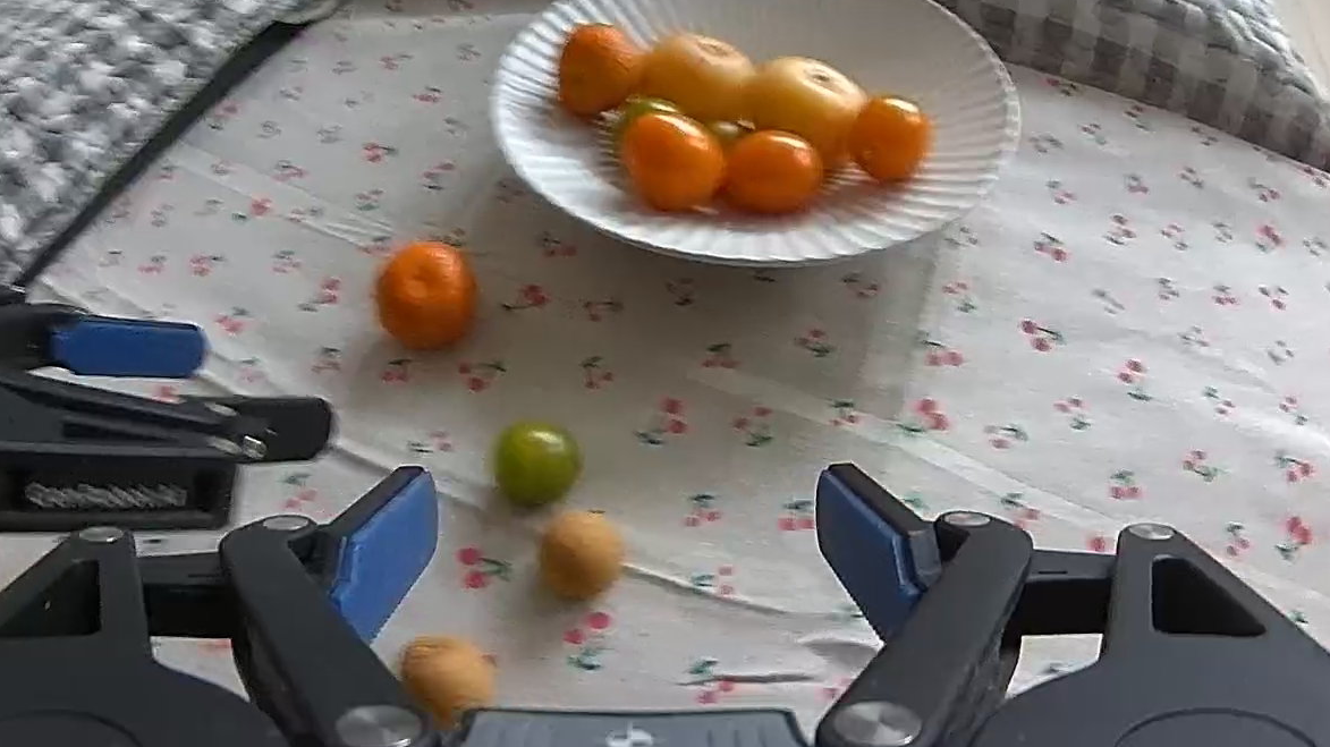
In this shot, the vertical image direction of the loose mandarin with respect to the white ribbed plate at (543, 172) is down.
To sit at the horizontal centre of the frame, the loose mandarin should move right.
